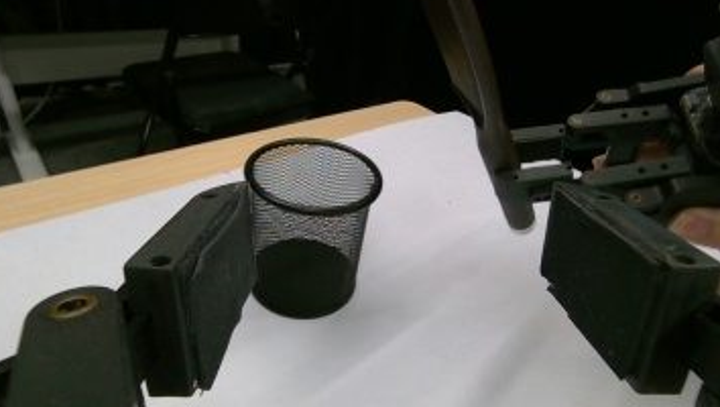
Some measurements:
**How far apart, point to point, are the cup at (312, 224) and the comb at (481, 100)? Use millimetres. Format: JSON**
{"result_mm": 124}

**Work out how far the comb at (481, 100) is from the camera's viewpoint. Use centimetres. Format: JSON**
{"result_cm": 19.1}

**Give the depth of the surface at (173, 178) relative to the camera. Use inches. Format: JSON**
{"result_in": 18.3}

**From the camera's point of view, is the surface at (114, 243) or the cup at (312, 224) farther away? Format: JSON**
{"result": "surface at (114, 243)"}

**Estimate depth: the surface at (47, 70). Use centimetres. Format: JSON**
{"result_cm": 140.8}

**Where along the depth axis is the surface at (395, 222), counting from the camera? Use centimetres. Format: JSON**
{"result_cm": 42.6}

